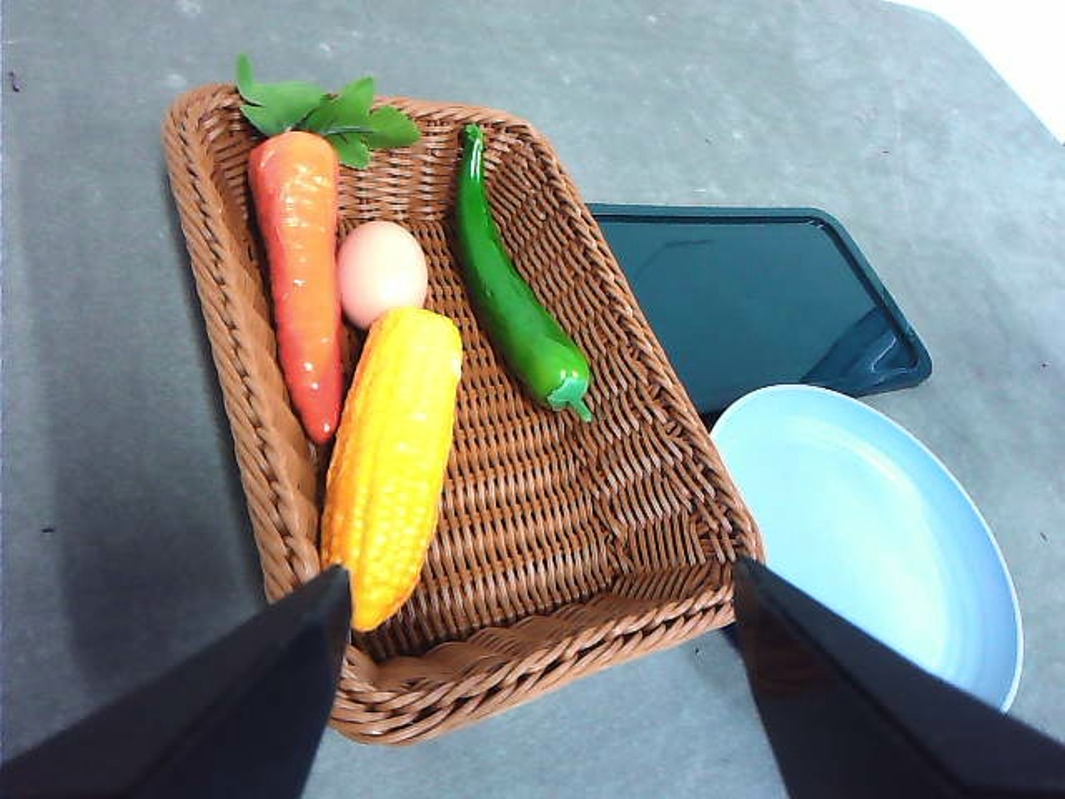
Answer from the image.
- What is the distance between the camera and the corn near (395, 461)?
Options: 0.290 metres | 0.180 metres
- 0.290 metres
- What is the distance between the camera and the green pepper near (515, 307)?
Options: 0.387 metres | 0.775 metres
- 0.387 metres
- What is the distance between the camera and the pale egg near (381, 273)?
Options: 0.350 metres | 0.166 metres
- 0.350 metres
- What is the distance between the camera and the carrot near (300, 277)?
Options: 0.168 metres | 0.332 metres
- 0.332 metres
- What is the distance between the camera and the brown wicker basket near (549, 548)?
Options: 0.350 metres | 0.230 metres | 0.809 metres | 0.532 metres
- 0.350 metres
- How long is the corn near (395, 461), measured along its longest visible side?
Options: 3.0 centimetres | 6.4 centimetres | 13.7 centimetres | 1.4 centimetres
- 13.7 centimetres
